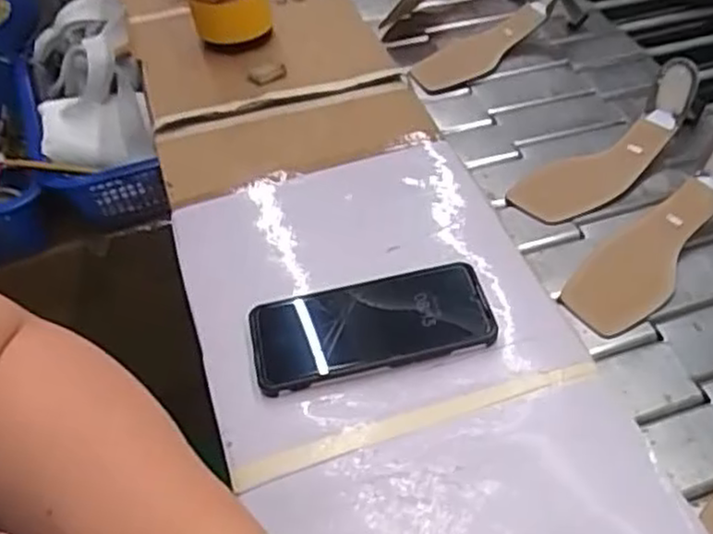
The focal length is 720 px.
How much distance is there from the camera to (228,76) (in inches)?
31.27

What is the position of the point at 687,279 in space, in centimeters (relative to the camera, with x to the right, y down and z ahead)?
(27.9, 1.2, 56.8)

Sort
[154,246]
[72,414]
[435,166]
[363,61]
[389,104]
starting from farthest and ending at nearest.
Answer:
[154,246] → [363,61] → [389,104] → [435,166] → [72,414]

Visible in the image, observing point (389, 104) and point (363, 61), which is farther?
point (363, 61)

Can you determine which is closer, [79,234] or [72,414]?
[72,414]

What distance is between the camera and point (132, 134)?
1.007 m

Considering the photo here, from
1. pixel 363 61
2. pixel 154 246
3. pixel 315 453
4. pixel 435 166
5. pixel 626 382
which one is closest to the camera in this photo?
pixel 315 453

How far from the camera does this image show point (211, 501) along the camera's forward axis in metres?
0.281

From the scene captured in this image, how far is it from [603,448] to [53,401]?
305 millimetres

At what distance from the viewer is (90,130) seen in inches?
39.21

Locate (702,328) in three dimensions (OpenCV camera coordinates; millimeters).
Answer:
(275, 50, 532)

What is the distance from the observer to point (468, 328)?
19.12 inches

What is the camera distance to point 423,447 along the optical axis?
0.426 m

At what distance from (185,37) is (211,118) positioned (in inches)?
8.48

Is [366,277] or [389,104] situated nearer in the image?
[366,277]

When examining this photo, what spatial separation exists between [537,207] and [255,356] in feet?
0.988

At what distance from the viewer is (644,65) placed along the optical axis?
81.0cm

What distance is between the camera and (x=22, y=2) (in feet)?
3.902

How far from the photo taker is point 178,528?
0.264m

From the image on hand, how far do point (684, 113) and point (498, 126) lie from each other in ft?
0.611

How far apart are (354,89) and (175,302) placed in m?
0.421

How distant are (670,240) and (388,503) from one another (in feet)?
1.147

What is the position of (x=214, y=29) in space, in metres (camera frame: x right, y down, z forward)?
(-0.136, -0.239, 0.796)
